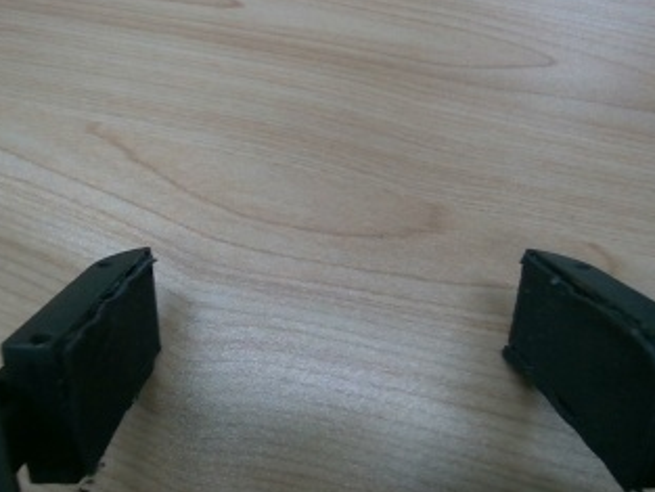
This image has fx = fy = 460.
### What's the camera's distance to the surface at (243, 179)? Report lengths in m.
Roughly 0.117m.

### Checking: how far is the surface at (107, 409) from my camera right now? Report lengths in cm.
I'd estimate 6.8cm.

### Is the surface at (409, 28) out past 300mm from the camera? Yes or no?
no

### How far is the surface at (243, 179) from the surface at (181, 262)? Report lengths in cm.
~2.7cm

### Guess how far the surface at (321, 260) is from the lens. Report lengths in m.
It's roughly 0.109m from the lens.

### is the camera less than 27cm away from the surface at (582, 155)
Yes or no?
yes

